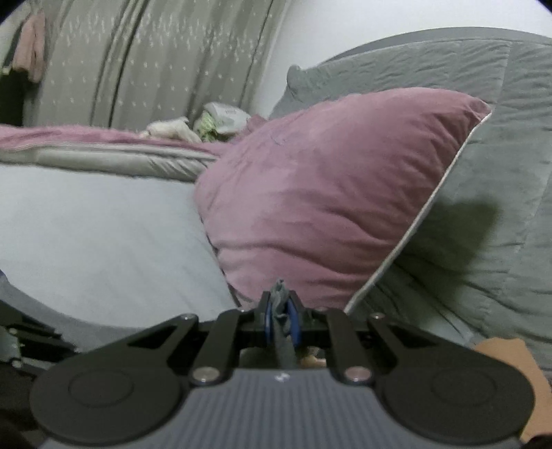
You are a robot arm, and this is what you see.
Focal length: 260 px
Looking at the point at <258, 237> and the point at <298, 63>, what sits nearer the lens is the point at <258, 237>.
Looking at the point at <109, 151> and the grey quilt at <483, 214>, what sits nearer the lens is the grey quilt at <483, 214>.
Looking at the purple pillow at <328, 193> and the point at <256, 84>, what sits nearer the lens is the purple pillow at <328, 193>.
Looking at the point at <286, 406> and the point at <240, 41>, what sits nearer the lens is the point at <286, 406>.
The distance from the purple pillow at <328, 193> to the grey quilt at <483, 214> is 24 cm.
